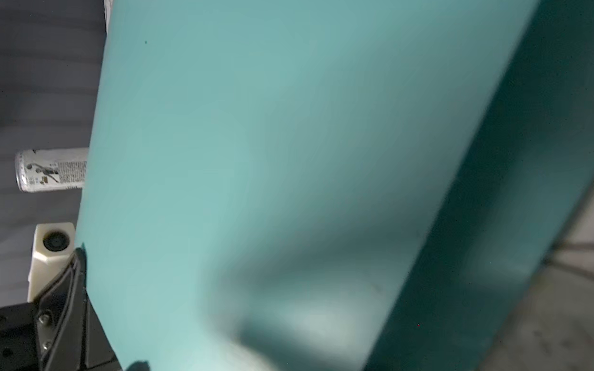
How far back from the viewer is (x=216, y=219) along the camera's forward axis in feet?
0.31

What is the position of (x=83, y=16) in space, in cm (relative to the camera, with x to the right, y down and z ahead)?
(-40.4, -30.0, 56.0)

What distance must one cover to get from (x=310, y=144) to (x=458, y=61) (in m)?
0.03

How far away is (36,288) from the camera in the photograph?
24.7 centimetres

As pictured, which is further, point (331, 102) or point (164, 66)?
point (164, 66)

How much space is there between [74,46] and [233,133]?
65.7cm

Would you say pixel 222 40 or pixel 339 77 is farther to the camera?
pixel 222 40

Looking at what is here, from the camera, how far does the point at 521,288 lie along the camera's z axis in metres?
0.07

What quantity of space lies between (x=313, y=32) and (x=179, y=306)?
0.10 metres

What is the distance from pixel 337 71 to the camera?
65 millimetres

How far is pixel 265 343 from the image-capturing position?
0.09 metres

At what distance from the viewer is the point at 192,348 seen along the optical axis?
10.7 cm

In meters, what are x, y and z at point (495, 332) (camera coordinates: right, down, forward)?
(0.042, 0.030, 0.075)

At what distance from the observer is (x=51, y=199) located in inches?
21.48

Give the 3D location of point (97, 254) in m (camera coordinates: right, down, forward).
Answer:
(-0.124, 0.040, 0.181)

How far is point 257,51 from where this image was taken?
0.08 m

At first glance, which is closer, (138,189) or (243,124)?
(243,124)

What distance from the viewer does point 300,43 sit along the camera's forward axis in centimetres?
7.1

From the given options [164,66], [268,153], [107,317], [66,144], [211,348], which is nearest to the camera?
[268,153]

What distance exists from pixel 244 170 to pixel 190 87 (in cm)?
4.1

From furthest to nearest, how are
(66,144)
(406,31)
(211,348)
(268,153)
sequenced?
(66,144)
(211,348)
(268,153)
(406,31)

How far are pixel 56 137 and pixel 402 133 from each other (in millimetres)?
680

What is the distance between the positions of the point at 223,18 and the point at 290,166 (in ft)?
0.16
